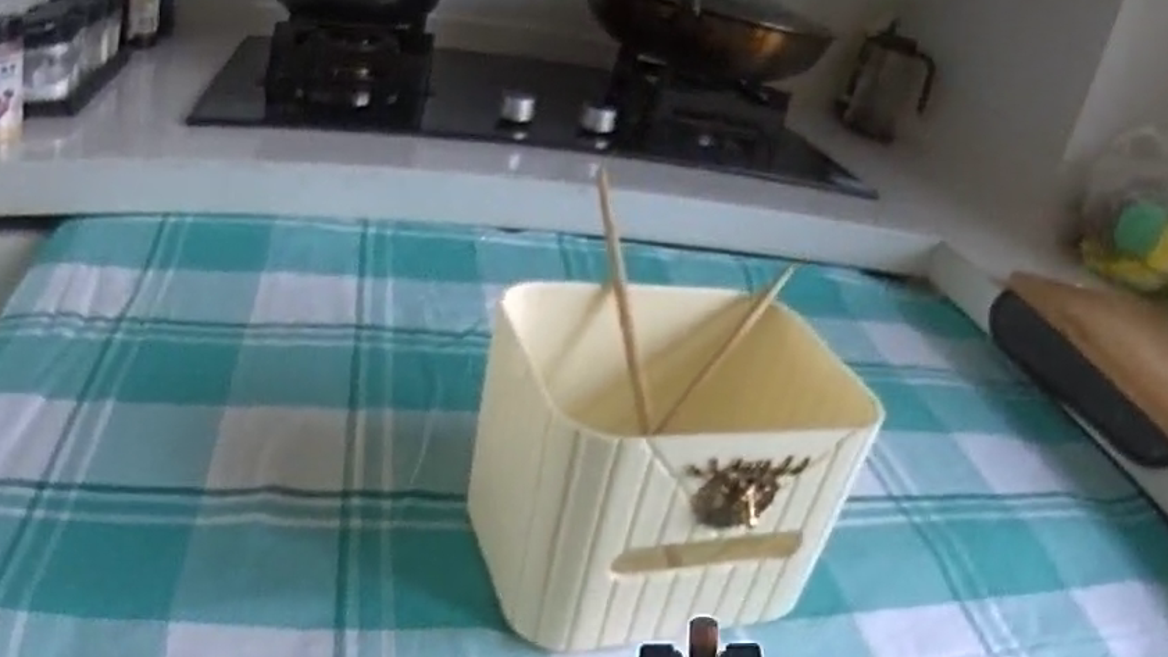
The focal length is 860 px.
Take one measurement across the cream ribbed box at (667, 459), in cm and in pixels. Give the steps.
Actual size ≈ 18.0 cm
Endpoints: (485, 369), (827, 539)
Apparent size = √((827 - 485)² + (539 - 369)²) = 382 px
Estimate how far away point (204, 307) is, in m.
0.533
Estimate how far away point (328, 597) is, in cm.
37.3
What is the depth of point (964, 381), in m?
0.756
